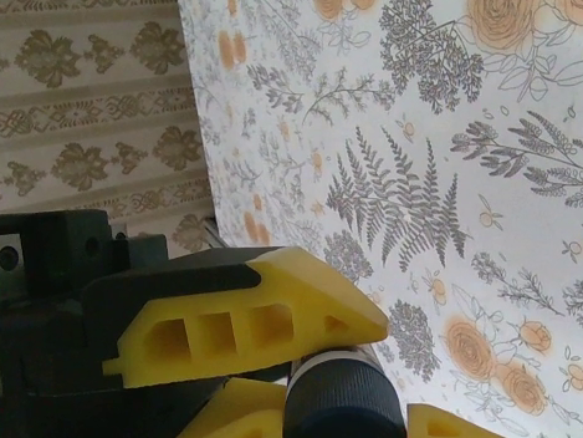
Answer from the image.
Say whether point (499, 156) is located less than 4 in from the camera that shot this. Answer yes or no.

No.

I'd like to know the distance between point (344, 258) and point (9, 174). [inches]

20 in.

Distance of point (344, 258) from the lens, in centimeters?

41 cm.

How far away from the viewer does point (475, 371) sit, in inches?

11 in.

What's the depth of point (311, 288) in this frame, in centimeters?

11 cm.

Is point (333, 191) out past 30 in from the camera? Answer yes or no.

No.

